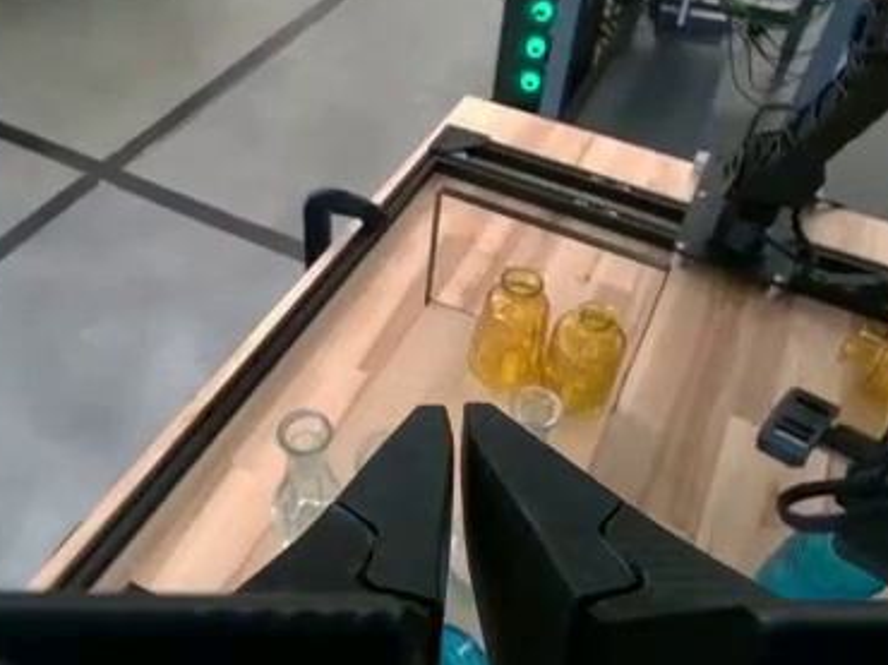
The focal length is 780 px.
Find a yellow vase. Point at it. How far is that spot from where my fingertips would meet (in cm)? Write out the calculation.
Where the fingertips would meet: at (463, 442), depth ≈ 11.0 cm
Yellow vase: at (512, 322), depth ≈ 63.4 cm
Ahead = object depth - fingertip depth = 63.4 - 11.0 = 52.4 cm
Right of the fingertips ≈ 8.8 cm
Down from the fingertips ≈ -0.6 cm
Total distance = √(ahead² + right² + down²) = √(52.4² + 8.8² + (-0.6)²) = 53.1 cm
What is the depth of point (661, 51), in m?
2.63
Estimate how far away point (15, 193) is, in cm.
228.9
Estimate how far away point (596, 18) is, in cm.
234.0
